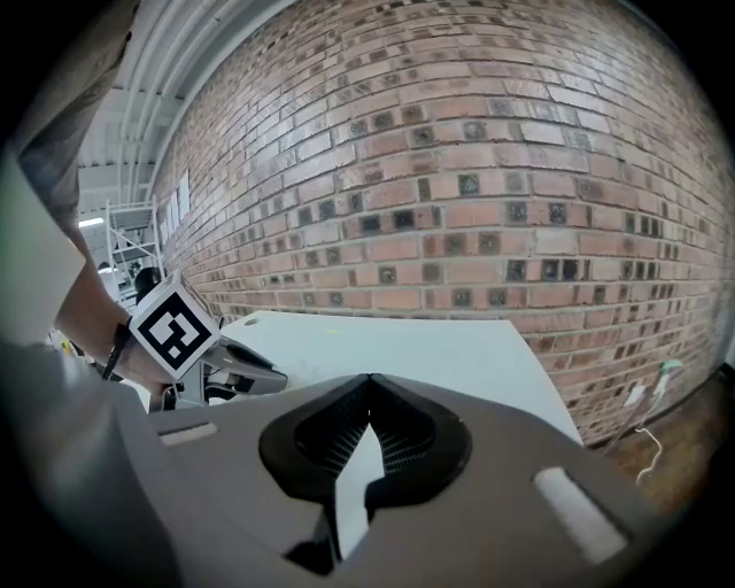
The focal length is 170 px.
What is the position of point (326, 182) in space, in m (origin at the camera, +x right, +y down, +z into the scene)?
(-0.109, -0.271, 0.387)

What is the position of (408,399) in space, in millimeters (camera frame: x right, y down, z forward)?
(17, 48, 68)

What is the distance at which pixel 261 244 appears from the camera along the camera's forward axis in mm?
524

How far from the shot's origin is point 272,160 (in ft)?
1.375

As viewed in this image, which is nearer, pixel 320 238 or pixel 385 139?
pixel 385 139

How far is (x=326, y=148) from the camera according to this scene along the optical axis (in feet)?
1.178

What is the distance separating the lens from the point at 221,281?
0.701 meters

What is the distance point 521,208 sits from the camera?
0.259 m

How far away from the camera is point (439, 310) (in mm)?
380

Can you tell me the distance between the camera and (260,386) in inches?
6.75

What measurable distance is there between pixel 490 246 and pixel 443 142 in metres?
0.236

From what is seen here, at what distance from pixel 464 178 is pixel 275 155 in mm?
533

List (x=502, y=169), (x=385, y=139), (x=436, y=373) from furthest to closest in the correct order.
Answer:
1. (x=385, y=139)
2. (x=502, y=169)
3. (x=436, y=373)

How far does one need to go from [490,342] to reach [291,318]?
0.508 metres

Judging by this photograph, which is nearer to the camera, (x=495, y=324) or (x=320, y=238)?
(x=495, y=324)

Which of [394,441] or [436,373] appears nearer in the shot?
[394,441]

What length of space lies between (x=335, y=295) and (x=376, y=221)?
22.5cm

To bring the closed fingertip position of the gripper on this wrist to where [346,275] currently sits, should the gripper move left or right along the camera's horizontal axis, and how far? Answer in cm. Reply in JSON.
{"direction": "left", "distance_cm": 5.5}

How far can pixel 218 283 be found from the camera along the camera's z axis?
28.04 inches

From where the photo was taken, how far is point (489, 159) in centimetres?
25.4

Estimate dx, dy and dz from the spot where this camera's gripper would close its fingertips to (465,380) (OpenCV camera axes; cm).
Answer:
(13.5, 6.9, 9.2)

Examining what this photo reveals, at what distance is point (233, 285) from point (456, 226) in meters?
0.865

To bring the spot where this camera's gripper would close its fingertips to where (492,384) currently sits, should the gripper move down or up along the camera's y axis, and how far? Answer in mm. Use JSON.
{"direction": "down", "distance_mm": 69}

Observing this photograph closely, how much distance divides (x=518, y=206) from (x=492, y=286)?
0.176m

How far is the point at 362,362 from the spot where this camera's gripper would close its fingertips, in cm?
18.1

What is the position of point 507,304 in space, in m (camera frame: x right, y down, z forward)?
(0.300, 0.033, 0.320)

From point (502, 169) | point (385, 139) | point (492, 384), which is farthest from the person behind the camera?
point (385, 139)
